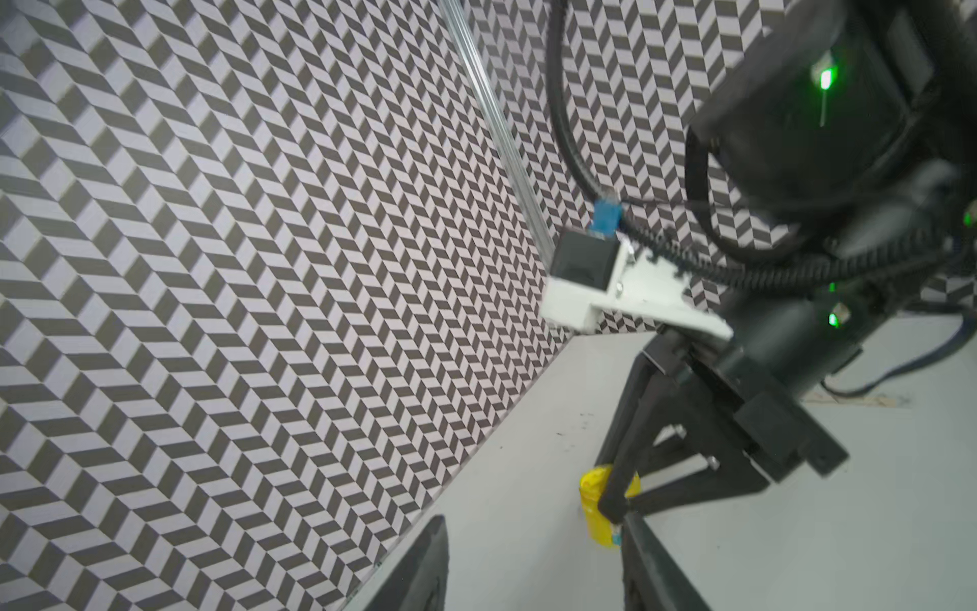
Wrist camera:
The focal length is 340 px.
[INFO] fingertips → the small yellow paint jar near (592, 512) (cm): 12.3
